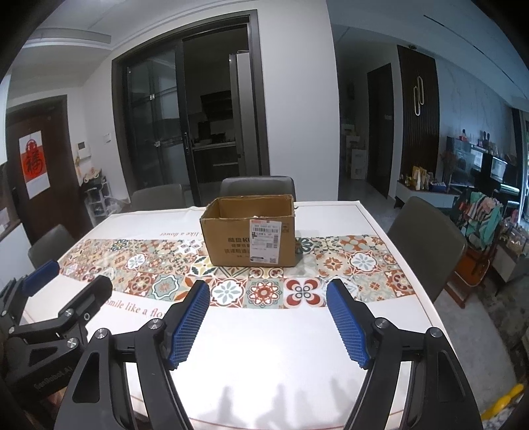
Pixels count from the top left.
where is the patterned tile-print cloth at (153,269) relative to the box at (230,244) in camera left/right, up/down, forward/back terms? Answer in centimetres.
26.2 centimetres to the left / 8.8 centimetres down / 4.5 centimetres forward
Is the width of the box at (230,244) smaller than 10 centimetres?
no
